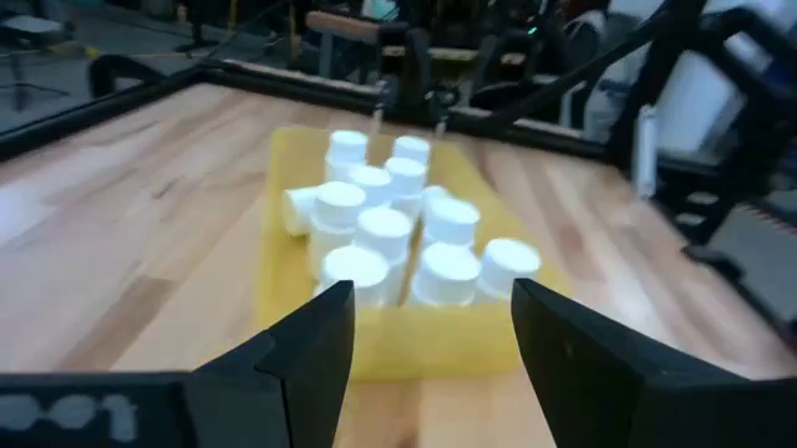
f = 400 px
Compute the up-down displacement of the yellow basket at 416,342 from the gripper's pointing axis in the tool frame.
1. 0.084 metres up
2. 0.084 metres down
2.
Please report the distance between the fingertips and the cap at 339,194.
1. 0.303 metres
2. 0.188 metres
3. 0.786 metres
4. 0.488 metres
2.
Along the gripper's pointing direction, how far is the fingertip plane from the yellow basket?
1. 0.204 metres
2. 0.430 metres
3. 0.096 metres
3.
